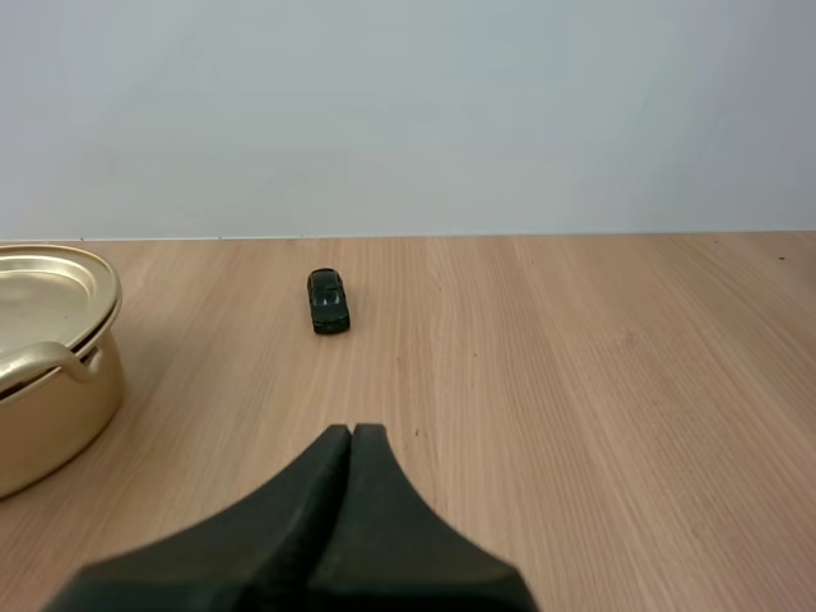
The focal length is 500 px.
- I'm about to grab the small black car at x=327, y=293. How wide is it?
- 25 mm
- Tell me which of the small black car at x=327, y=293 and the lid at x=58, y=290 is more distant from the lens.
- the small black car
